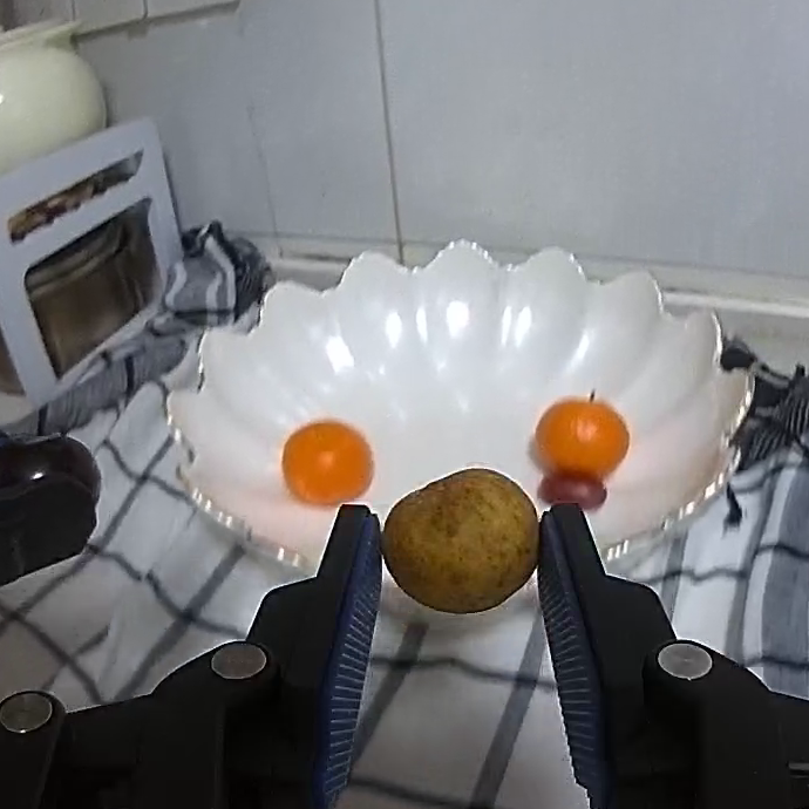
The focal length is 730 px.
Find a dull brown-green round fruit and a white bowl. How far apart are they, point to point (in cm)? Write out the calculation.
Dull brown-green round fruit: pixel (463, 536), depth ~ 11.5 cm
White bowl: pixel (444, 361), depth ~ 45.6 cm
Difference in the image plane ~ 1.6 cm
Depth difference = 45.6 - 11.5 = 34.1 cm
Distance = sqrt(difference in the image plane**2 + depth difference**2) = sqrt(1.6**2 + 34.1**2) = 34.1 cm
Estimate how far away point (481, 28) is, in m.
0.427
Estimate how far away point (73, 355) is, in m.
0.475
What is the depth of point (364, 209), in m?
0.518
